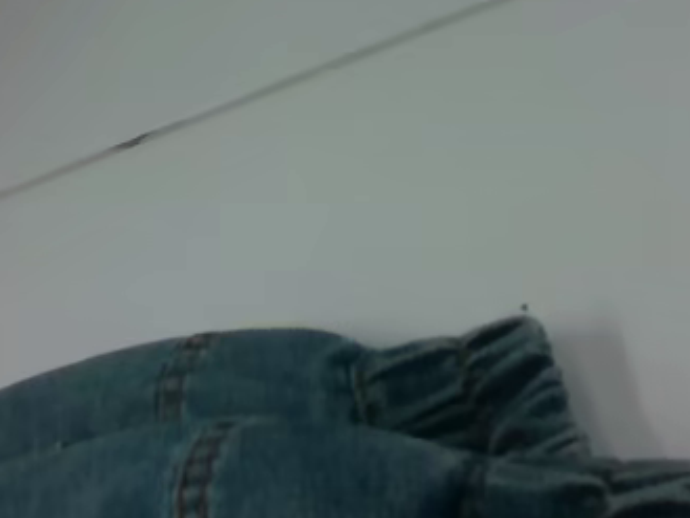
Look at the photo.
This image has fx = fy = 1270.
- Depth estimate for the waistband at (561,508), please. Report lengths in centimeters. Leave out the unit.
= 22.3
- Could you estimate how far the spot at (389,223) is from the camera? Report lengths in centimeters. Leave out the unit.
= 34.1
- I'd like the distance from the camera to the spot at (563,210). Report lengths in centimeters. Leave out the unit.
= 31.1
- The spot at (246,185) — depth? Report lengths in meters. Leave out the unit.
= 0.388
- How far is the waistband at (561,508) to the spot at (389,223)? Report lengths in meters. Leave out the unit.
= 0.131
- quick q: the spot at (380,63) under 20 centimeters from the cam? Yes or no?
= No.
